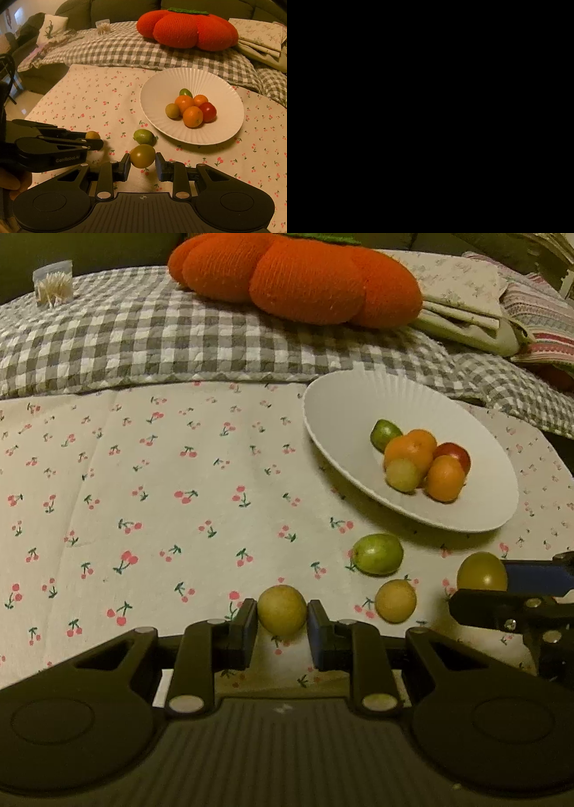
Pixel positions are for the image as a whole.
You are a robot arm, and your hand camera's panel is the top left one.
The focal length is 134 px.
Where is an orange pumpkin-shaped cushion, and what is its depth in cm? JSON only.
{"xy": [186, 28], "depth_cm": 27.6}
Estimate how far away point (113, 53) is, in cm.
39.9
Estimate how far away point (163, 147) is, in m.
0.23
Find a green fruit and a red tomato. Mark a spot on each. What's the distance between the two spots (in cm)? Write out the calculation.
Green fruit: pixel (144, 137), depth ≈ 22.2 cm
Red tomato: pixel (208, 112), depth ≈ 22.0 cm
Offset across the image ≈ 12.3 cm
Depth offset = 22.2 - 22.0 = 0.2 cm
Total distance = √(offset across the image² + depth offset²) = √(12.3² + 0.2²) = 12.3 cm
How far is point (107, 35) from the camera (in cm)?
48.5
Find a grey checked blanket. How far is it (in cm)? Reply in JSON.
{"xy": [116, 52], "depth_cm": 39.6}
